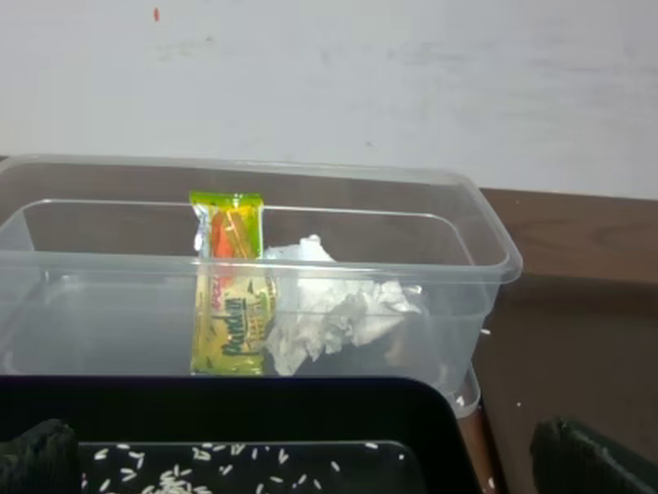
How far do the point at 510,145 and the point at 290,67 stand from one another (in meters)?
0.26

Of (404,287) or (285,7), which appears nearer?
(404,287)

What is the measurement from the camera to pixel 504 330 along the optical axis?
0.39 meters

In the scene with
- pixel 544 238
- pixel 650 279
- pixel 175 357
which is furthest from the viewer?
pixel 544 238

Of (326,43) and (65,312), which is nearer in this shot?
(65,312)

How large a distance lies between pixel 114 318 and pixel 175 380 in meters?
0.05

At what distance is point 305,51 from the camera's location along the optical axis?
0.56 m

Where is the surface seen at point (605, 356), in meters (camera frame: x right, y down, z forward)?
(0.192, 0.076, 0.375)

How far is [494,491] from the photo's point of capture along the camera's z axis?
275 mm

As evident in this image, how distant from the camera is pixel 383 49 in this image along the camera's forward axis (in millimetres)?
554

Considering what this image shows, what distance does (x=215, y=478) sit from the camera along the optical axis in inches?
10.45

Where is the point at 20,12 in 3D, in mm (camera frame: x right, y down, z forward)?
(-326, -247, 543)

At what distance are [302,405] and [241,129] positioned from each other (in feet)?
1.29

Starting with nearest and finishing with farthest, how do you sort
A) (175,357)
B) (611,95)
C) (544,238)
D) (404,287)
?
1. (404,287)
2. (175,357)
3. (544,238)
4. (611,95)

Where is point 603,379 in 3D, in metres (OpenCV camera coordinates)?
(0.181, 0.087, 0.355)

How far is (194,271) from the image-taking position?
25.6cm

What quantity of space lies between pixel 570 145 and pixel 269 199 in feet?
1.27

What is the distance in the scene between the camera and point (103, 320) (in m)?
0.28

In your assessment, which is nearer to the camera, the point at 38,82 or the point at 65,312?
the point at 65,312

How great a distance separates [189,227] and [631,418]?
31.4 cm

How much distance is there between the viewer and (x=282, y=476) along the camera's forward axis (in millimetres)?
270

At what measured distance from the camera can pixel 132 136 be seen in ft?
1.99

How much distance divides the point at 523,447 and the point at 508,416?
0.072 ft
